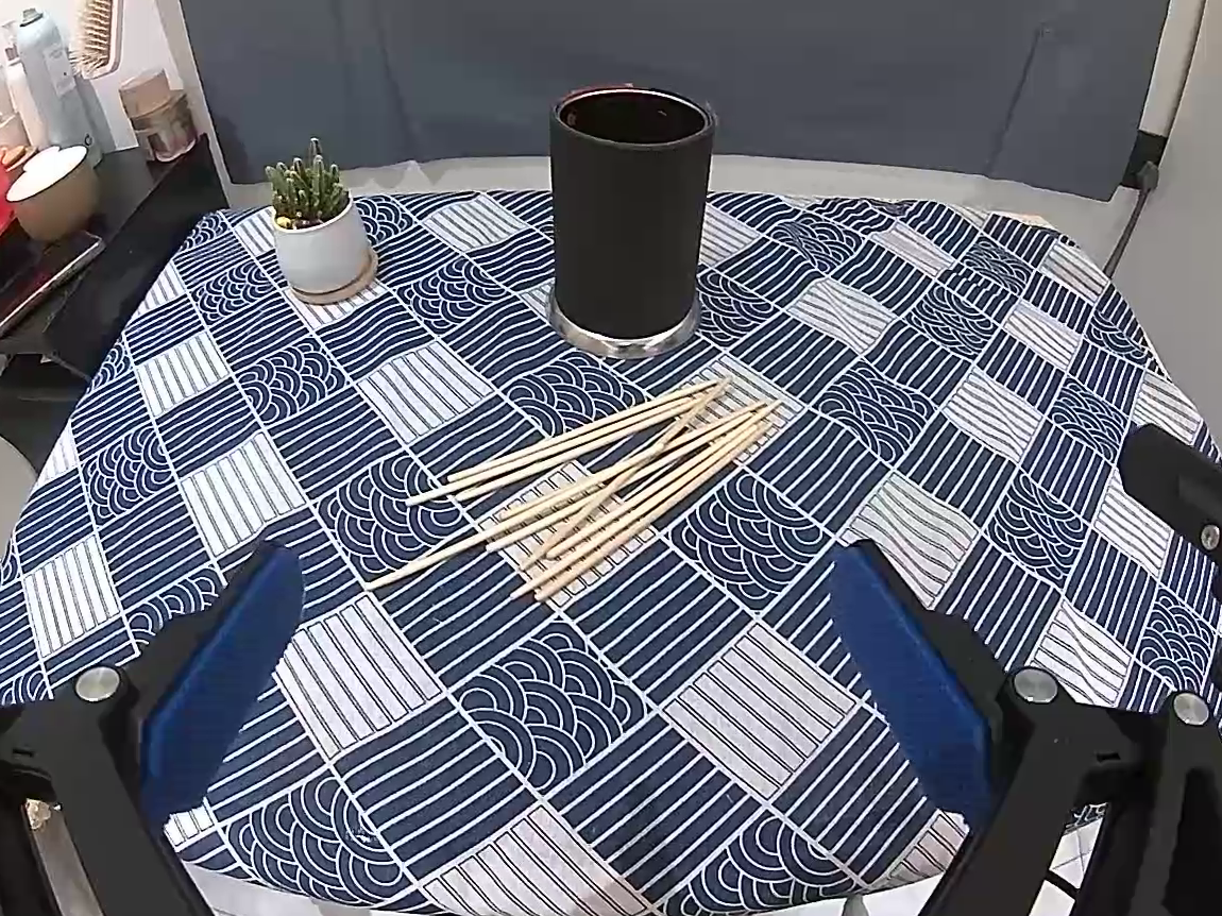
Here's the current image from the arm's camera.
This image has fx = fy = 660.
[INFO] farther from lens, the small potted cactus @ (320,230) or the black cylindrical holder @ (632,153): The small potted cactus.
